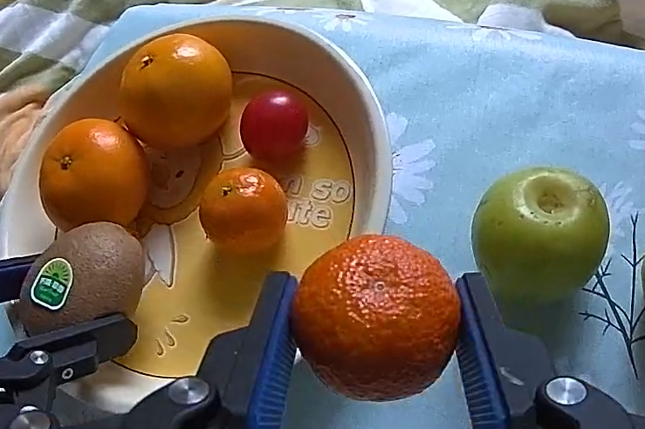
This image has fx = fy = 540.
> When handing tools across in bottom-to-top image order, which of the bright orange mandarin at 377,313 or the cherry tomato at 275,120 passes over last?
the cherry tomato
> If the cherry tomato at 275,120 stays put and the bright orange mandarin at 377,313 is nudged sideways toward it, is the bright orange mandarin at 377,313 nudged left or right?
left
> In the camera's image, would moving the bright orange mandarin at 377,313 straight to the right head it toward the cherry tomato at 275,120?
no
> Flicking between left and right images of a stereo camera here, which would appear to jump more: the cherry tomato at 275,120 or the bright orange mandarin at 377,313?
the bright orange mandarin
